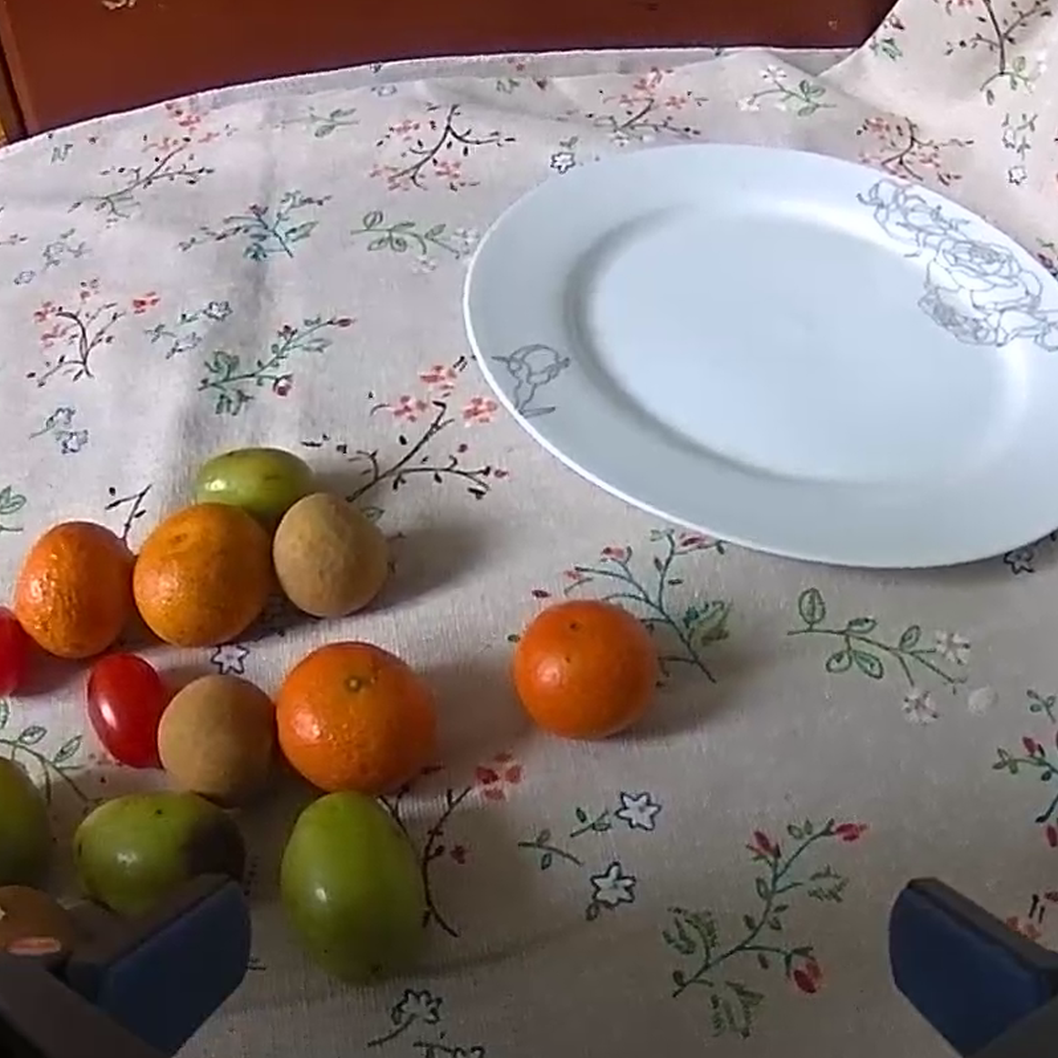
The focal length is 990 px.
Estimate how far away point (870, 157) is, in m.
0.37
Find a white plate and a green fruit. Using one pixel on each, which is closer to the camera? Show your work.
White plate: pixel (792, 352), depth ≈ 28.9 cm
Green fruit: pixel (350, 866), depth ≈ 17.5 cm
Depths: 17.5 < 28.9
Closer: green fruit
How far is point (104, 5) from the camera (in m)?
0.32
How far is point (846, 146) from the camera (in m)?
0.37
